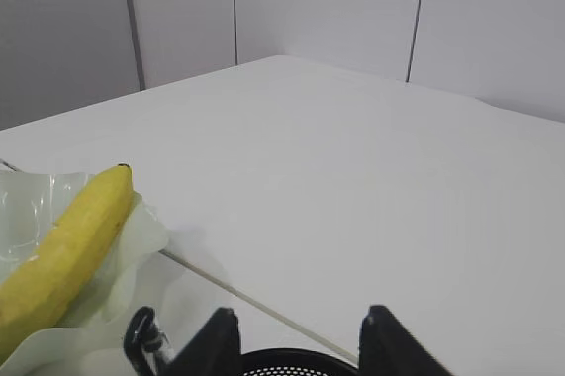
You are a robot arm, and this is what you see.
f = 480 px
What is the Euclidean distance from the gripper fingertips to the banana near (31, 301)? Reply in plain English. About 0.248 m straight-line.
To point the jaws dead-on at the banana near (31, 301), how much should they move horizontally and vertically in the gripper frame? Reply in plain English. Move 0.162 m left and 0.099 m down.
